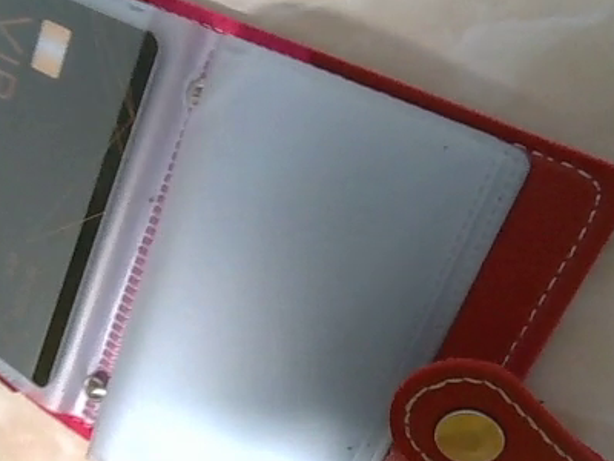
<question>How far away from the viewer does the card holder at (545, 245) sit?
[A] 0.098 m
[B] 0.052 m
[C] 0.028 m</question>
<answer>A</answer>
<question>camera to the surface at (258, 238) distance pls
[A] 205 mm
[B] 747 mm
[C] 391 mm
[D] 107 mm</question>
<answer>D</answer>
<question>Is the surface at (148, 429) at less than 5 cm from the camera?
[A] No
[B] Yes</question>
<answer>A</answer>
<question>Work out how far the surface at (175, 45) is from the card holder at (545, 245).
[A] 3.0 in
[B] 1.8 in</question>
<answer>A</answer>
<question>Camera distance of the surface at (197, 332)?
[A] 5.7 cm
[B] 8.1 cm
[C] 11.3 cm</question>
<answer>C</answer>
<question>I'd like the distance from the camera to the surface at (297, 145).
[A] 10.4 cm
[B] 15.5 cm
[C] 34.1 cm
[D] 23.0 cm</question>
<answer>A</answer>
